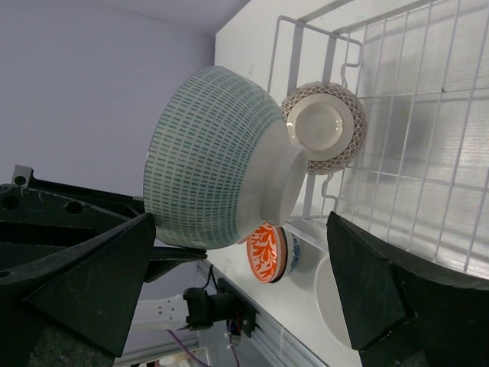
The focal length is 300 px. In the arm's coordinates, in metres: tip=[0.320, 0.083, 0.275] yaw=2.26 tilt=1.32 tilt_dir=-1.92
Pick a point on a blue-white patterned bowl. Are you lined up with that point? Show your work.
Blue-white patterned bowl: pixel (225, 171)
Spot straight below the gripper: (239, 219)
Error right in the picture ≈ 0.008 m (measured in the arm's xy plane; from this camera angle, the point appears left of the landing spot)
Error up in the picture ≈ 0.022 m
Picture right, in the arm's axes = (cos(yaw), sin(yaw)) = (cos(2.26), sin(2.26)) = (-0.636, 0.772)
Picture up, in the arm's axes = (-sin(yaw), cos(yaw)) = (-0.772, -0.636)
Move = error right × picture right + error up × picture up = 0.008 × (-0.636, 0.772) + 0.022 × (-0.772, -0.636) = (-0.022, -0.008) m
New position = tip + move = (0.320, 0.083) + (-0.022, -0.008) = (0.298, 0.075) m
Distance to move = √((-0.022)² + (-0.008)²) = 0.023 m
Lined up (within 0.02 m)? 0.023 ≥ 0.02, so no
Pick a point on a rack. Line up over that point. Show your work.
Rack: pixel (413, 61)
Spot straight below the gripper: (239, 219)
Error right in the picture ≈ -0.076 m (measured in the arm's xy plane; from this camera angle, the point appears right of the landing spot)
Error up in the picture ≈ 0.180 m
Picture right, in the arm's axes = (cos(yaw), sin(yaw)) = (cos(2.26), sin(2.26)) = (-0.636, 0.772)
Picture up, in the arm's axes = (-sin(yaw), cos(yaw)) = (-0.772, -0.636)
Move = error right × picture right + error up × picture up = -0.076 × (-0.636, 0.772) + 0.180 × (-0.772, -0.636) = (-0.091, -0.173) m
New position = tip + move = (0.320, 0.083) + (-0.091, -0.173) = (0.229, -0.090) m
Distance to move = √((-0.091)² + (-0.173)²) = 0.195 m
Lined up before the move (within 0.02 m)? 0.195 ≥ 0.02, so no
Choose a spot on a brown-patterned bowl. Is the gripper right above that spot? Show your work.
Brown-patterned bowl: pixel (323, 114)
Spot straight below the gripper: (239, 219)
Error right in the picture ≈ -0.109 m (measured in the arm's xy plane; from this camera angle, the point appears right of the landing spot)
Error up in the picture ≈ 0.109 m
Picture right, in the arm's axes = (cos(yaw), sin(yaw)) = (cos(2.26), sin(2.26)) = (-0.636, 0.772)
Picture up, in the arm's axes = (-sin(yaw), cos(yaw)) = (-0.772, -0.636)
Move = error right × picture right + error up × picture up = -0.109 × (-0.636, 0.772) + 0.109 × (-0.772, -0.636) = (-0.015, -0.153) m
New position = tip + move = (0.320, 0.083) + (-0.015, -0.153) = (0.305, -0.070) m
Distance to move = √((-0.015)² + (-0.153)²) = 0.154 m
Lined up (within 0.02 m)? 0.154 ≥ 0.02, so no
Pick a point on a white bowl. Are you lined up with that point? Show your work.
White bowl: pixel (328, 302)
Spot straight below the gripper: (239, 219)
Error right in the picture ≈ -0.186 m (measured in the arm's xy plane; from this camera angle, the point appears right of the landing spot)
Error up in the picture ≈ -0.114 m
Picture right, in the arm's axes = (cos(yaw), sin(yaw)) = (cos(2.26), sin(2.26)) = (-0.636, 0.772)
Picture up, in the arm's axes = (-sin(yaw), cos(yaw)) = (-0.772, -0.636)
Move = error right × picture right + error up × picture up = -0.186 × (-0.636, 0.772) + (-0.114) × (-0.772, -0.636) = (0.206, -0.071) m
New position = tip + move = (0.320, 0.083) + (0.206, -0.071) = (0.526, 0.012) m
Distance to move = √(0.206² + (-0.071)²) = 0.218 m
Lined up (within 0.02 m)? 0.218 ≥ 0.02, so no
